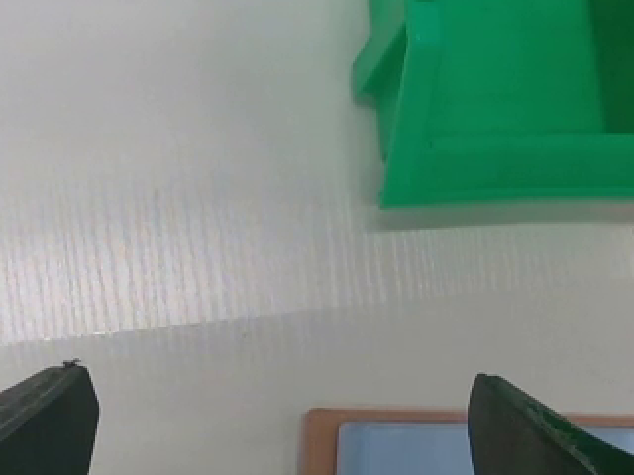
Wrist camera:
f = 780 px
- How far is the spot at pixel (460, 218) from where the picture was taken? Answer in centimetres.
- 32cm.
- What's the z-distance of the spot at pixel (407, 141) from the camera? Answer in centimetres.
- 27cm.
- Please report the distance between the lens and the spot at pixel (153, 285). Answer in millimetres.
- 289mm.
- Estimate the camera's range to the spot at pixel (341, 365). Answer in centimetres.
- 30cm.
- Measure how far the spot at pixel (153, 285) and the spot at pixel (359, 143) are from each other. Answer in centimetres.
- 10cm.
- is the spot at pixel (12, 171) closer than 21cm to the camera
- No.
